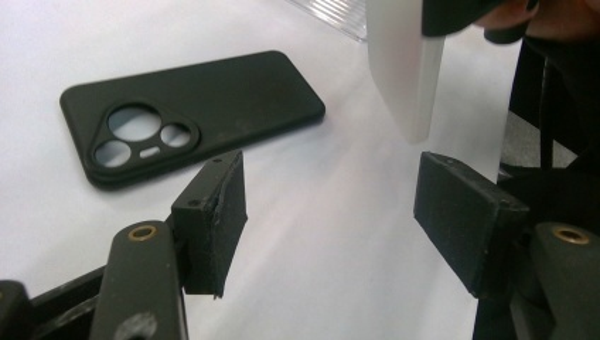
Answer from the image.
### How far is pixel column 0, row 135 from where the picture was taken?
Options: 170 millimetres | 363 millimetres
170 millimetres

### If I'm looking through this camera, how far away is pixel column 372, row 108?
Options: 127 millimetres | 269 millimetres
269 millimetres

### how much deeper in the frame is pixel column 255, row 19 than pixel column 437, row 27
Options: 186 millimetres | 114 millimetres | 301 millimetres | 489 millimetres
186 millimetres

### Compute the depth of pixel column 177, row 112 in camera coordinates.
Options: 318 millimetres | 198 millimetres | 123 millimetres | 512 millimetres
198 millimetres

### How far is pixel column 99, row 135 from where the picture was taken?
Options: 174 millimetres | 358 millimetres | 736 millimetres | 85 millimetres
174 millimetres

